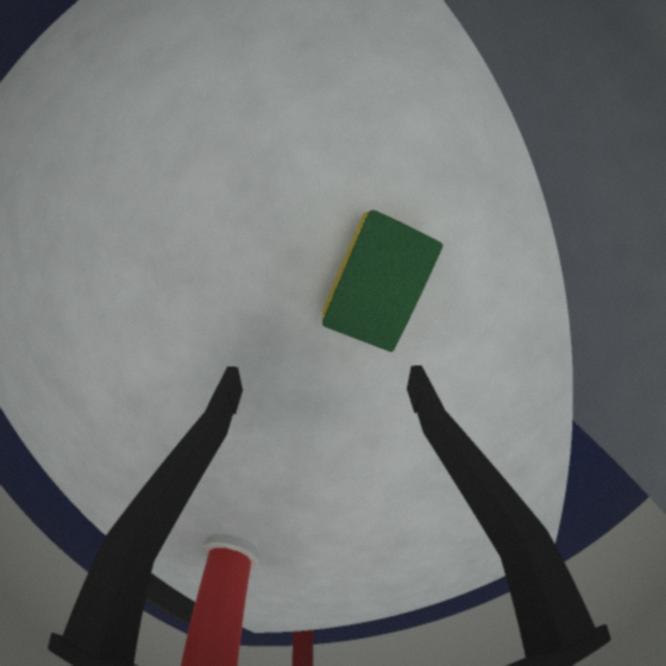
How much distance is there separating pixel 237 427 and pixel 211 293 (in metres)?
0.146

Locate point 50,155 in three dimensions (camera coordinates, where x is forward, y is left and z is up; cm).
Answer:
(19.7, 31.9, 20.1)

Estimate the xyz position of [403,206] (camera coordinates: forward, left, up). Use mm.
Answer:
(242, -60, 108)

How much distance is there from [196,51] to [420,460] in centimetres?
50.1

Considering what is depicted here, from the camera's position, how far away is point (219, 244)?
247 millimetres

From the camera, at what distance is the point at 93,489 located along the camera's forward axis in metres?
0.352

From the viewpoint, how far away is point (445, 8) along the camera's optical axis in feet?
0.554

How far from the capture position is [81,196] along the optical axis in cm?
22.0

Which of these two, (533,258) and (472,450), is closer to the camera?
(472,450)

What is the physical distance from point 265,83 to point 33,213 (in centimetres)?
30.3

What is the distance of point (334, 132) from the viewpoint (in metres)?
0.220

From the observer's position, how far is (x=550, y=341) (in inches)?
11.40

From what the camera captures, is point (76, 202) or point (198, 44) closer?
point (198, 44)

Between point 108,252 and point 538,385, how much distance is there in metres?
0.496

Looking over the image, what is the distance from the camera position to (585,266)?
0.528 m

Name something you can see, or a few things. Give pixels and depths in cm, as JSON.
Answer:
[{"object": "sponge", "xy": [379, 281], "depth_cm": 22.3}]

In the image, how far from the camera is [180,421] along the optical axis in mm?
305

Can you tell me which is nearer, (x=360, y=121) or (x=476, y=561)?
(x=360, y=121)
